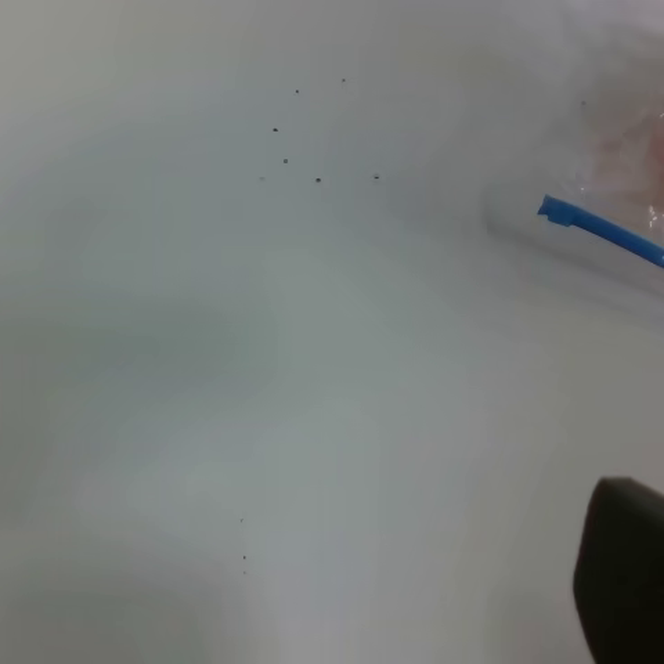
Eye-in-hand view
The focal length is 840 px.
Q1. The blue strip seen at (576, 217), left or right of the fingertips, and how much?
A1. Right 0.17 meters.

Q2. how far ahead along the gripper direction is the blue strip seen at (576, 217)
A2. 0.30 meters.

